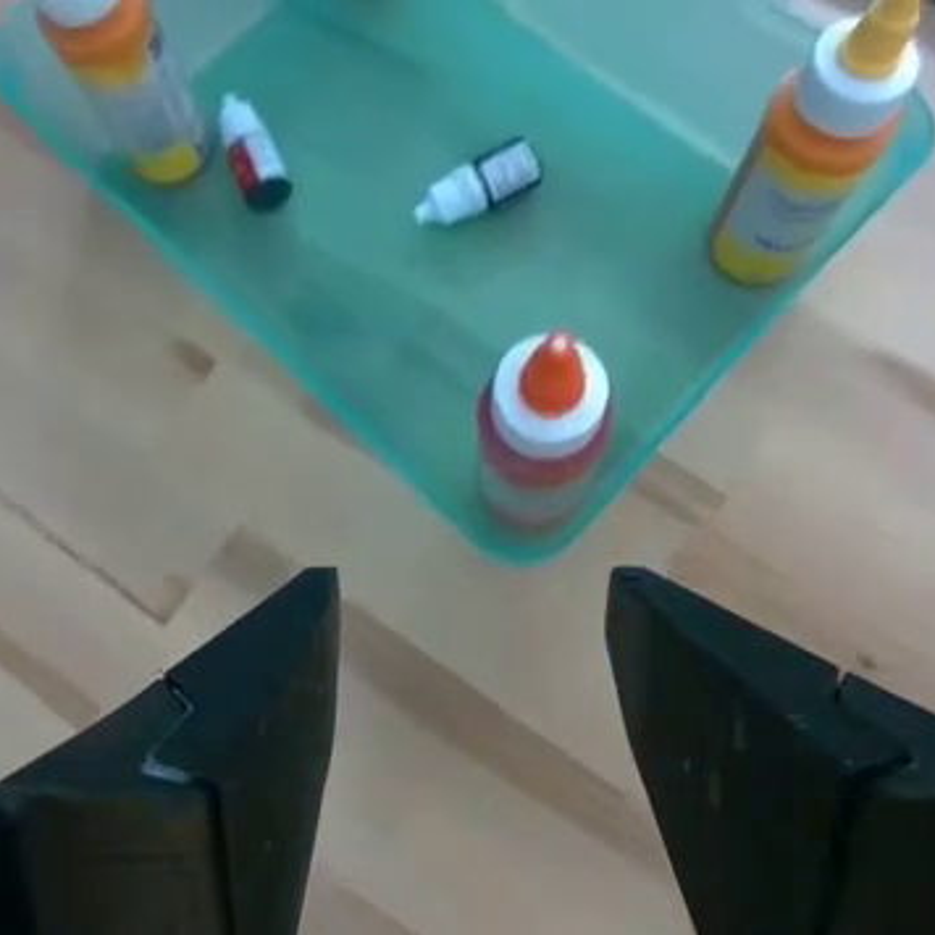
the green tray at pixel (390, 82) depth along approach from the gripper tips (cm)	27.7
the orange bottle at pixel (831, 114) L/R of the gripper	right
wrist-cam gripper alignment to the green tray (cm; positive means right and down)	(-1.9, -8.1)
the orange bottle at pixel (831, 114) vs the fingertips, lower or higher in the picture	higher
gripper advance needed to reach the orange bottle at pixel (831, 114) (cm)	14.4
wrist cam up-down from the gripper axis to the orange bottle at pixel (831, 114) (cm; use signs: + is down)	-6.5
